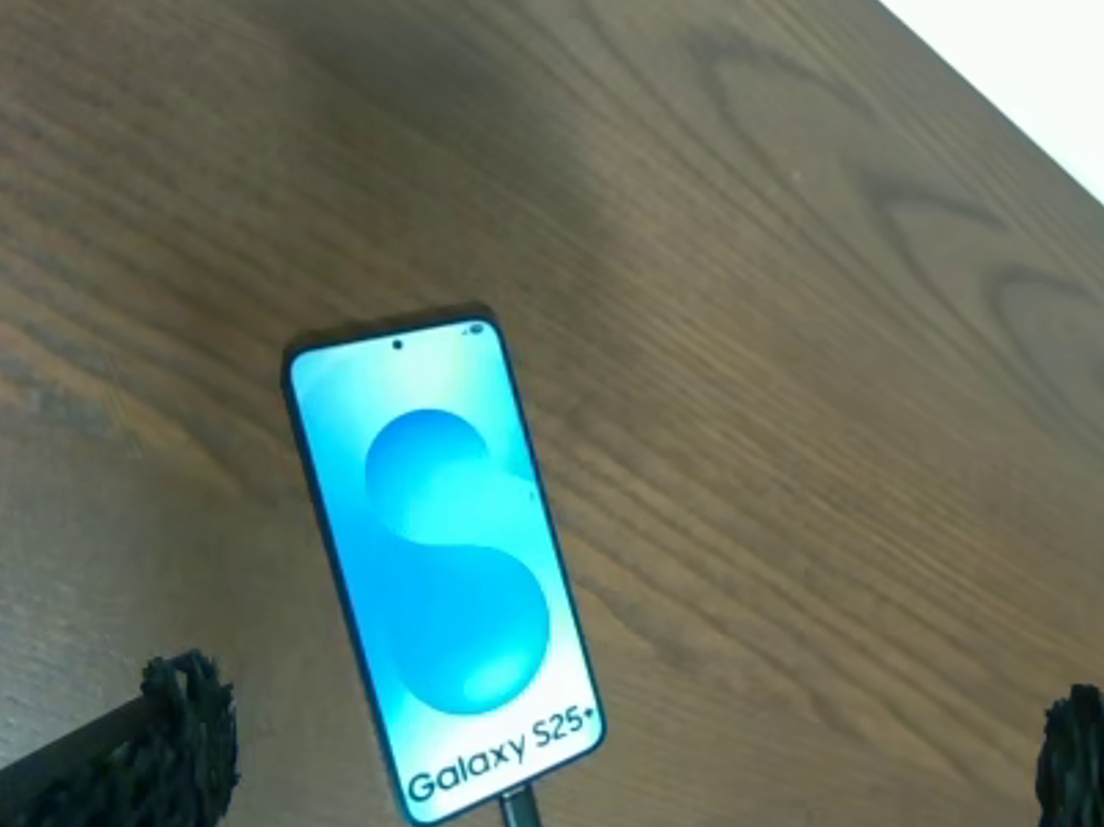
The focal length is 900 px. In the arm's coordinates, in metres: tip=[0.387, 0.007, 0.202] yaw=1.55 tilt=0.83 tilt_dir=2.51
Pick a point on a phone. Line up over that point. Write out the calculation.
Phone: pixel (413, 435)
Where the gripper would land: (266, 647)
Offset right in the image: about 0.039 m
Offset up in the image: about 0.068 m
Image right, in the arm's axes = (cos(yaw), sin(yaw)) = (cos(1.55), sin(1.55)) = (0.021, 1.000)
Image up, in the arm's axes = (-sin(yaw), cos(yaw)) = (-1.000, 0.021)
Move = offset right * image right + offset up * image up = 0.039 * (0.021, 1.000) + 0.068 * (-1.000, 0.021) = (-0.067, 0.040) m
Goal = tip + move = (0.387, 0.007) + (-0.067, 0.040) = (0.320, 0.047) m
Distance to move = sqrt((-0.067)^2 + 0.040^2) = 0.078 m
Lined up to begin with (within 0.02 m)? 0.078 >= 0.02, so no
